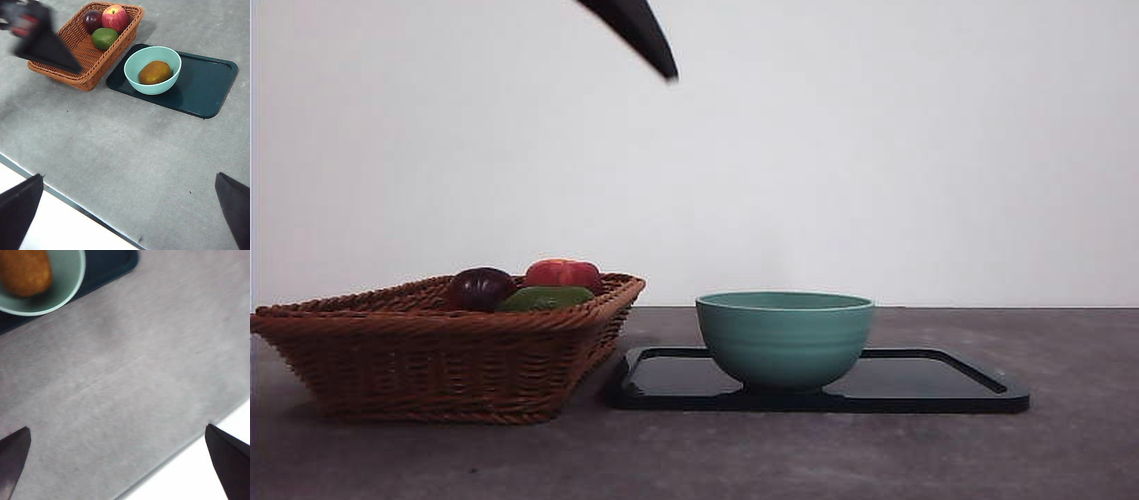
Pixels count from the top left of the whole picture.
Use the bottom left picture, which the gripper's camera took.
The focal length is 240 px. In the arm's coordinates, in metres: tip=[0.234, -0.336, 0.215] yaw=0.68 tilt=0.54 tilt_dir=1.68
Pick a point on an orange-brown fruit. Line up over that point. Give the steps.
Orange-brown fruit: at (23, 271)
Spot straight below the gripper: (75, 411)
Gap right in the image ≈ -0.060 m
Gap up in the image ≈ 0.148 m
Image right, in the arm's axes = (cos(yaw), sin(yaw)) = (cos(0.68), sin(0.68)) = (0.778, 0.629)
Image up, in the arm's axes = (-sin(yaw), cos(yaw)) = (-0.629, 0.778)
Move = gap right × image right + gap up × image up = -0.060 × (0.778, 0.629) + 0.148 × (-0.629, 0.778) = (-0.140, 0.077) m
Target = tip + move = (0.234, -0.336) + (-0.140, 0.077) = (0.094, -0.259) m
Distance to move = √((-0.140)² + 0.077²) = 0.160 m
Lined up already (within 0.02 m)? 0.160 ≥ 0.02, so no
